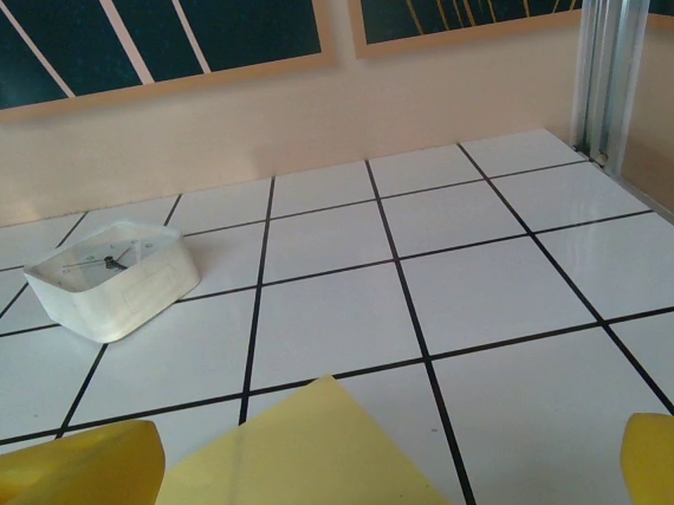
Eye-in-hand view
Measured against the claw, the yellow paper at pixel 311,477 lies left.
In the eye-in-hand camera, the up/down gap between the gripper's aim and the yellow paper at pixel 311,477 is 10.3 cm down.
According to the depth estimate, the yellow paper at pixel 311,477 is 20.8 cm from the camera.
